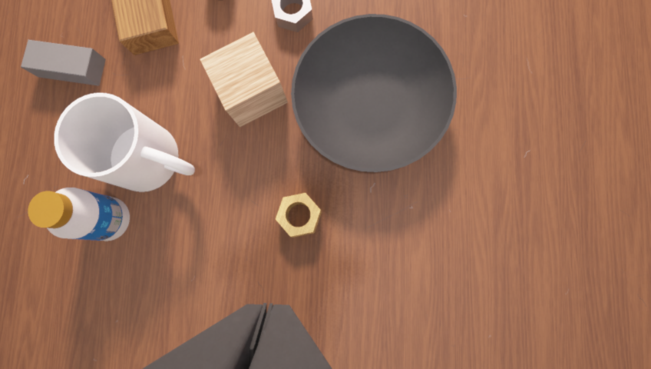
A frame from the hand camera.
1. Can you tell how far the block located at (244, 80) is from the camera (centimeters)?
~42.8 cm
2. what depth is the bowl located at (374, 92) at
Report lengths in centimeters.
~47.4 cm
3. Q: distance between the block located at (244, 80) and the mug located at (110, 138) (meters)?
~0.158 m
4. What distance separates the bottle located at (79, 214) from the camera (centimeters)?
~39.3 cm
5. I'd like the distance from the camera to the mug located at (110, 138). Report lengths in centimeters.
~46.9 cm
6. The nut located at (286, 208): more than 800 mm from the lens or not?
no
